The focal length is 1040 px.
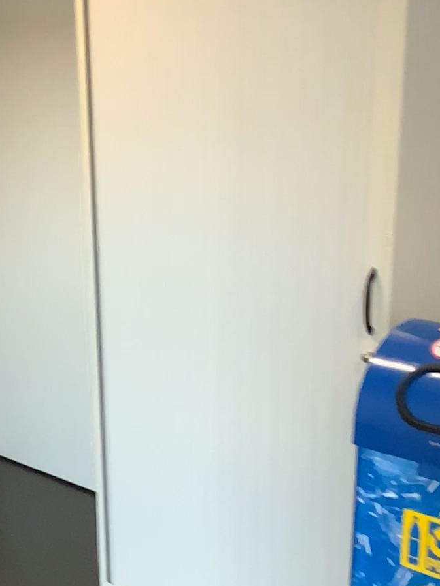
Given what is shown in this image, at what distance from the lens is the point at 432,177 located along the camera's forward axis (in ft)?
7.82

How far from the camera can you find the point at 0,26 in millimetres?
3940

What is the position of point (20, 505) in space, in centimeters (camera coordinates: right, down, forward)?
(-76, 81, 389)

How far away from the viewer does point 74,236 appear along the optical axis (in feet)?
12.5

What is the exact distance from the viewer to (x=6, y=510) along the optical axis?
3.84m

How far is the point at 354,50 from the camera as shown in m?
2.33

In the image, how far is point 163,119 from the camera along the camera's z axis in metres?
2.73

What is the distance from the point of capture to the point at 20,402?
425cm

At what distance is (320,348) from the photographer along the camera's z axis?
8.28 feet

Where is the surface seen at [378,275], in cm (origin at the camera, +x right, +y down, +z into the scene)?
(35, -4, 235)

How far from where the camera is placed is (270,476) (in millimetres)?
2690

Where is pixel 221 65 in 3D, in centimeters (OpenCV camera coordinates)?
(0, -54, 257)
